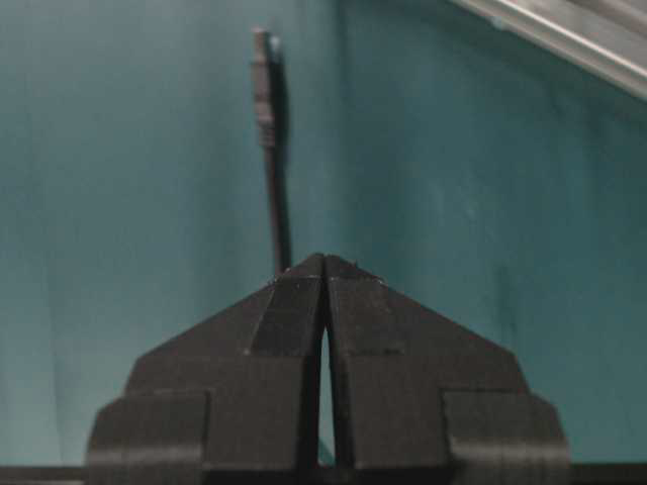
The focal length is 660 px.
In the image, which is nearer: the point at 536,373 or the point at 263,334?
the point at 263,334

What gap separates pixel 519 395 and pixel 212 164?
22.9 centimetres

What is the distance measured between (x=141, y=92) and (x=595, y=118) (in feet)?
0.642

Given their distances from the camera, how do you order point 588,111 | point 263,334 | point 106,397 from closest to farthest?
point 263,334 < point 588,111 < point 106,397

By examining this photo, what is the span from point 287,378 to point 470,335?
2.9cm

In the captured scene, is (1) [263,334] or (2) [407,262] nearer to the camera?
(1) [263,334]

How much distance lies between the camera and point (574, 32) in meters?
0.246

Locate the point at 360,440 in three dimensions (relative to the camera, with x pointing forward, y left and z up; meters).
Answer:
(0.088, -0.005, -0.025)

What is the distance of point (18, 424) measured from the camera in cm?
31.0

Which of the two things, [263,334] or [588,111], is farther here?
[588,111]

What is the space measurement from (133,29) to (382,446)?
0.257 m

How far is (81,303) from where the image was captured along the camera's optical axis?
30.2 centimetres

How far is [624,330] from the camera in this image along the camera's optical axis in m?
0.280

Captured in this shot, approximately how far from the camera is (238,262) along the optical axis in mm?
293

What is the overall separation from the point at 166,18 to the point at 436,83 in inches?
4.76

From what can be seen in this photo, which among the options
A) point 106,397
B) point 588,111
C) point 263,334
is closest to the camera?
point 263,334

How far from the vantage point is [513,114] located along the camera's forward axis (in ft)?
0.908

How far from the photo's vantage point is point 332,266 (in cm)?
14.2

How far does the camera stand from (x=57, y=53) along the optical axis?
0.293 m

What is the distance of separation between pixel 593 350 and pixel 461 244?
73 millimetres

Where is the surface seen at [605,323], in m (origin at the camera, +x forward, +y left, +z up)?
(0.280, -0.122, -0.031)

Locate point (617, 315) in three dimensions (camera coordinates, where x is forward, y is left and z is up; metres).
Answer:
(0.280, -0.126, -0.027)

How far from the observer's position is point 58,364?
305 millimetres
